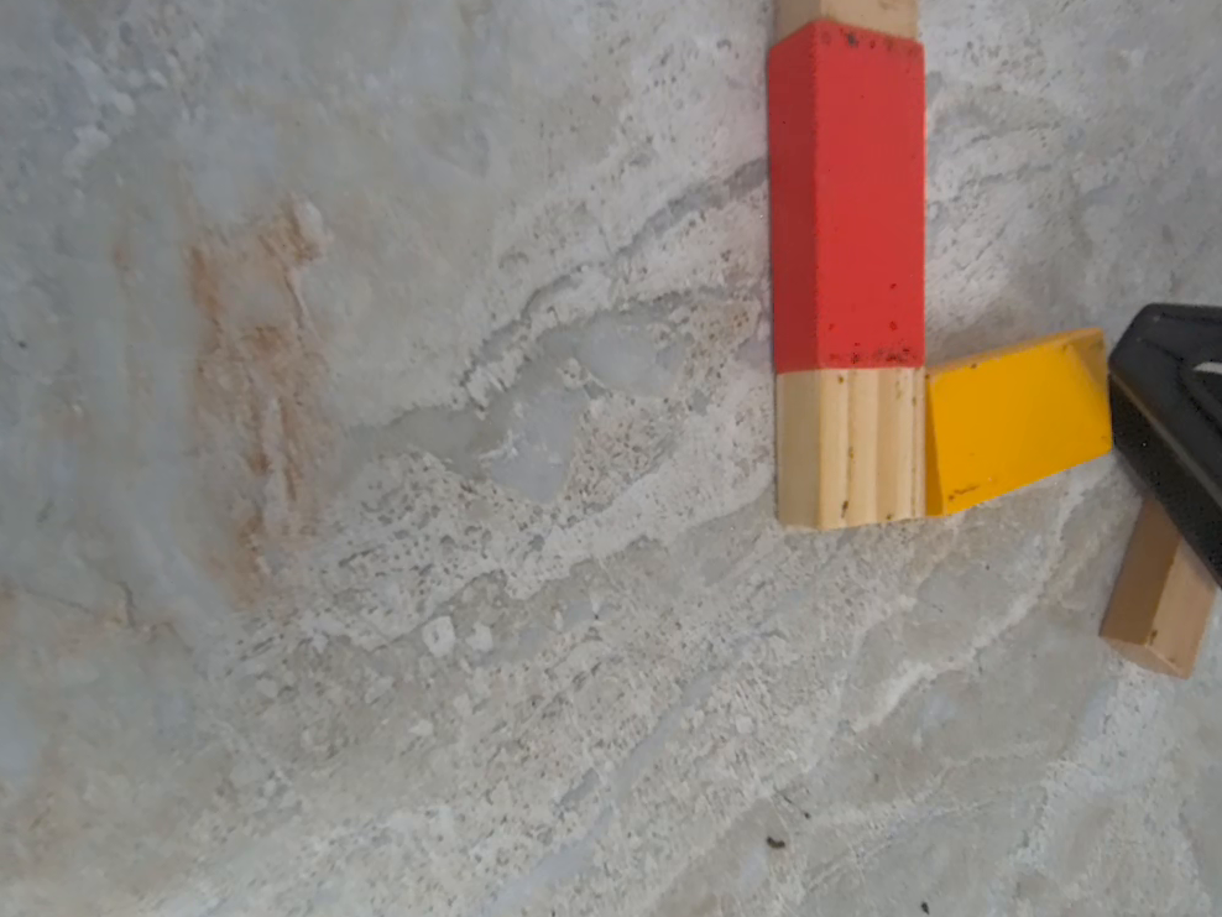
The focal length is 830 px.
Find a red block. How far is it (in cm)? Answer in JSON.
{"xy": [849, 76], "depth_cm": 15.9}
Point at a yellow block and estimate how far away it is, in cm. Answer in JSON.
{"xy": [1022, 401], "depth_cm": 18.8}
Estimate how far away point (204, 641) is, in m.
0.127
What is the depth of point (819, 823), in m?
0.188
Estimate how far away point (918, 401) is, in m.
0.174
